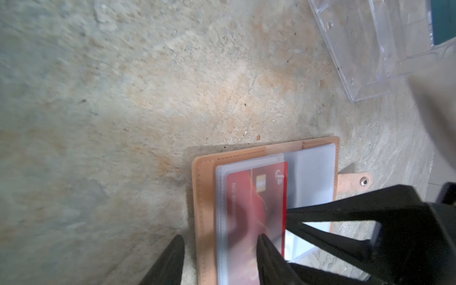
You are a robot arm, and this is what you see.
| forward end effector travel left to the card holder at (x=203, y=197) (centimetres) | 1.6 |
